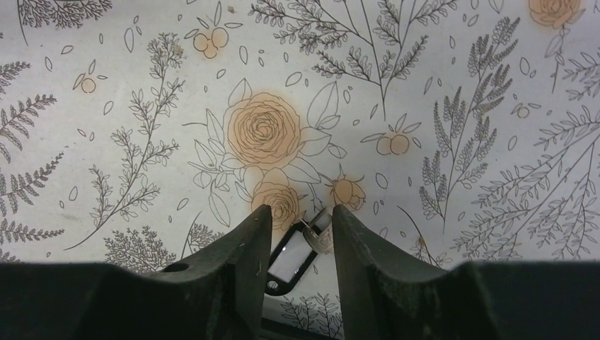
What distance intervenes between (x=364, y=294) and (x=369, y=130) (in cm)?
10.5

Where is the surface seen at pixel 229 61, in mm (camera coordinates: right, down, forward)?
(-37, -57, 154)

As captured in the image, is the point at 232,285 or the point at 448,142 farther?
the point at 448,142

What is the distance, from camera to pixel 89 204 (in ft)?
0.545

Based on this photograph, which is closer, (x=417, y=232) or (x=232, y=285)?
(x=232, y=285)

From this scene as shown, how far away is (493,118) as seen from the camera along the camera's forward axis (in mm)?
161

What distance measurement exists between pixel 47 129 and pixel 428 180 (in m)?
0.204

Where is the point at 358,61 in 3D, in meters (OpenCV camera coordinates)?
(0.028, -0.057, 0.155)

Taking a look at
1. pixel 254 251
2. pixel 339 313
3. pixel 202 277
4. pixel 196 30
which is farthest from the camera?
pixel 339 313

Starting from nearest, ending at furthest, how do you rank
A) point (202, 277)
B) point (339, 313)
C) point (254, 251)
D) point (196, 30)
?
point (202, 277) → point (254, 251) → point (196, 30) → point (339, 313)

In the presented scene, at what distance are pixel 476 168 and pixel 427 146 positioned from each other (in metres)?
0.031

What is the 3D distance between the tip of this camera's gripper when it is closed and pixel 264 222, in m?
0.031

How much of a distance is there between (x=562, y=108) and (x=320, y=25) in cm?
13.5

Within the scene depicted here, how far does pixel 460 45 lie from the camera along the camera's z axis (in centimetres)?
15.4

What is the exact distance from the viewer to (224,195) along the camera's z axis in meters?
0.166

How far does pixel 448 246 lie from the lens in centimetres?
17.3

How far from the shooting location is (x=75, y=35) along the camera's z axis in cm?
15.1

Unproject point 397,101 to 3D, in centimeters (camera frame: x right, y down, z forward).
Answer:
(4.9, -3.7, 15.9)

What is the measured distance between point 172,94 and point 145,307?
13.9cm

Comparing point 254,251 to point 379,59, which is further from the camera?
point 379,59

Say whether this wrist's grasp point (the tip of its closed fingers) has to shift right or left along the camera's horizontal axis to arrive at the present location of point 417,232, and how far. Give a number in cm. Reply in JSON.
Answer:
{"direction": "right", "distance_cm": 6.5}

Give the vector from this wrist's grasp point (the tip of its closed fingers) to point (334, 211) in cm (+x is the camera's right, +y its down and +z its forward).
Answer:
(1.6, 0.0, 0.0)

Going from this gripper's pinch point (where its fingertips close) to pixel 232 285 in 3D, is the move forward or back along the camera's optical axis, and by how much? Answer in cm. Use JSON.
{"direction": "back", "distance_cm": 7.8}

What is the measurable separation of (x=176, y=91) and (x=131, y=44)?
3.1 centimetres

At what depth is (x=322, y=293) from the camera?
0.177 m

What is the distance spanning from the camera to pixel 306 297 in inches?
6.98

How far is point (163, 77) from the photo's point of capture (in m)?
0.155
